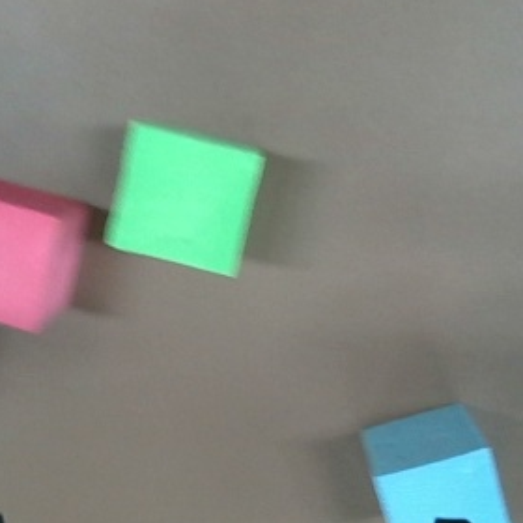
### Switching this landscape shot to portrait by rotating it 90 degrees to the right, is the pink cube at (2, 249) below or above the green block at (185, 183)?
above

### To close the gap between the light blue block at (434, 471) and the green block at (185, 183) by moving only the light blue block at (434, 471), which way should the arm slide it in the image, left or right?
left

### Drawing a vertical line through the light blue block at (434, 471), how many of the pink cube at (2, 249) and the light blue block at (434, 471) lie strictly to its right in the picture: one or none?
none

